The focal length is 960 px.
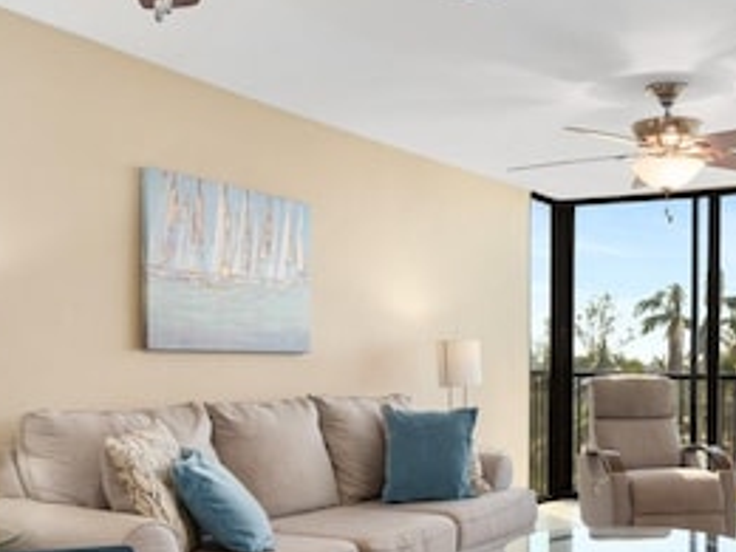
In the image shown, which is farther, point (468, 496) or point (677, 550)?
point (468, 496)

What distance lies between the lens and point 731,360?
668cm

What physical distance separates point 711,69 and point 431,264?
2457 mm

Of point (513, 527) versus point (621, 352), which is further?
point (621, 352)

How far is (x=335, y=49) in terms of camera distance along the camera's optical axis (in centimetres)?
398

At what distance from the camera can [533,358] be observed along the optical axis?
722cm

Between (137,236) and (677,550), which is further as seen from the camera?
(137,236)

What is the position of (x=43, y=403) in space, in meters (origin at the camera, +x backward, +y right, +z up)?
(-3.85, -1.22, -0.50)

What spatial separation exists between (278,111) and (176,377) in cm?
144

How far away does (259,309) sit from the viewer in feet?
15.5

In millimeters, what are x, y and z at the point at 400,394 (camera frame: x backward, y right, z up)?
(-5514, 197, -688)

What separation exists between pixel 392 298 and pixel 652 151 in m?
1.92

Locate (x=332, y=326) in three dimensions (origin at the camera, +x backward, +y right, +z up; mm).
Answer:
(-5213, -174, -280)

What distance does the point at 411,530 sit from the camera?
12.5ft

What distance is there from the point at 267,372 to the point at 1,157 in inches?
62.8

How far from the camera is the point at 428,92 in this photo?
4525 millimetres

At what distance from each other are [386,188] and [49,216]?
2.20m

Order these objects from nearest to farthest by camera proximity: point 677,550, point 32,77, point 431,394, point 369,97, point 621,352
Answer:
point 677,550, point 32,77, point 369,97, point 431,394, point 621,352

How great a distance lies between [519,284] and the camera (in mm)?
6888

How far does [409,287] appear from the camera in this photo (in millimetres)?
5810

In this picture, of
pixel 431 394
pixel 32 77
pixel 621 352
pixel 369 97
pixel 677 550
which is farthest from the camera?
pixel 621 352

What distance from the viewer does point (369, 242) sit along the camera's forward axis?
5516 mm

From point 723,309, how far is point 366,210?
2913 mm
